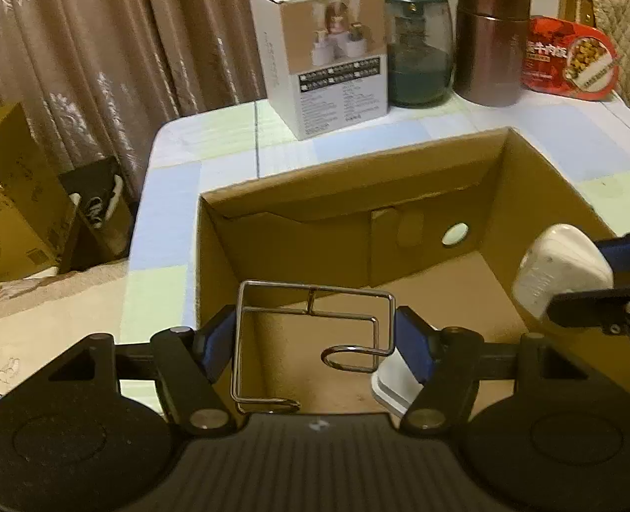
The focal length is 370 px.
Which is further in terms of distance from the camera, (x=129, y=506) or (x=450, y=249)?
(x=450, y=249)

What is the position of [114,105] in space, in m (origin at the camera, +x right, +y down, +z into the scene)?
(-0.799, -0.576, 1.223)

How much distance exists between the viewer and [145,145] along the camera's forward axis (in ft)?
4.582

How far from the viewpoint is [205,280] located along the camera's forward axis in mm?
177

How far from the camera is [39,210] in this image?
0.782 m

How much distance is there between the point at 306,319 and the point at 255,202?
118 millimetres

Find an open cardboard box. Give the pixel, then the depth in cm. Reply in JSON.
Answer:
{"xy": [353, 170], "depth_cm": 21.4}

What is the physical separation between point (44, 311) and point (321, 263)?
752 millimetres

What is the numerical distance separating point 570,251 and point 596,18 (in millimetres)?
667

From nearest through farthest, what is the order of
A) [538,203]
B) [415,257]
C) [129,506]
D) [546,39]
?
[129,506]
[538,203]
[415,257]
[546,39]

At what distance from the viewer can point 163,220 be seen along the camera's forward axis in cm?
39.1

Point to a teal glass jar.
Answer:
(420,51)

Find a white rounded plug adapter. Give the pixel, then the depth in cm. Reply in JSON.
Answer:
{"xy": [562, 270], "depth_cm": 13.9}

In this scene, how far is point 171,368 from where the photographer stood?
8.1 centimetres

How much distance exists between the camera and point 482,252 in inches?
12.11

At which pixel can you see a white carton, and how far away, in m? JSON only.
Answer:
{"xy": [328, 56], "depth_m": 0.383}

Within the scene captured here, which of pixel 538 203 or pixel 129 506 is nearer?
pixel 129 506

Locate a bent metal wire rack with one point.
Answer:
[309,305]

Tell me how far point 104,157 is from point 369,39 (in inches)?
56.08

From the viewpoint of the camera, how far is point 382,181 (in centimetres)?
22.3

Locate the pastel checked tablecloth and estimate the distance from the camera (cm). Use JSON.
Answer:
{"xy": [209, 145], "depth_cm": 47.4}

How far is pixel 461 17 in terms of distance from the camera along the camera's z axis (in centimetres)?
40.9

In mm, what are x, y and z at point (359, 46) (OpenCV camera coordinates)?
(52, -246, 387)
